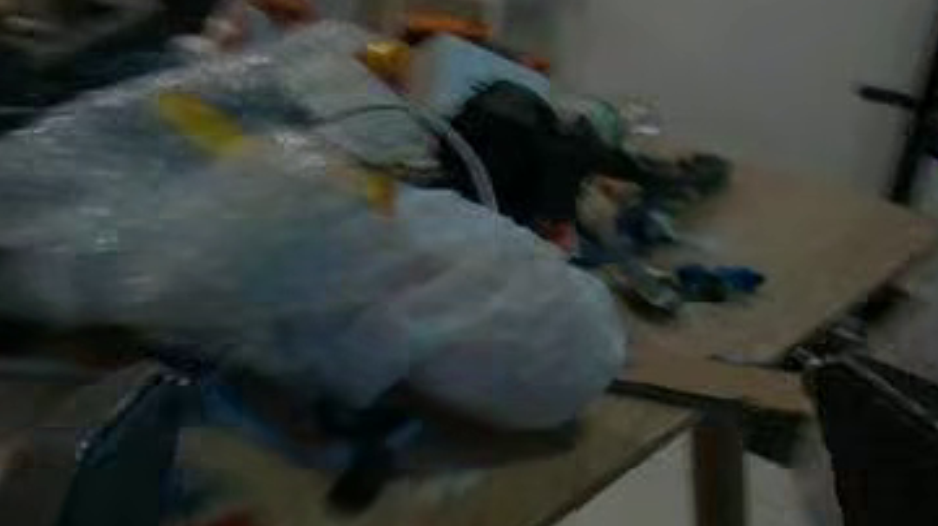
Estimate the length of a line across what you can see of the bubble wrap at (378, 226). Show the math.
True span ~ 25.2 cm
Endpoints: (18, 131), (600, 285)
Span in pixels = sqrt((600 - 18)**2 + (285 - 131)**2) = 602 px
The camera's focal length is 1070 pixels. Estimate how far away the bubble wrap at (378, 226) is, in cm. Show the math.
Distance = focal length * true span / span in pixels = 1070 * 25.2 / 602 = 44.8 cm
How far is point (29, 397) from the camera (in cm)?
44.9
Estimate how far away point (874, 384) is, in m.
0.099
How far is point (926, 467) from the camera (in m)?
0.087
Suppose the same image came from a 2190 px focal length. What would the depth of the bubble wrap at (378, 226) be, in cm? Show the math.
Distance = focal length * true span / span in pixels = 2190 * 25.2 / 602 = 91.7 cm
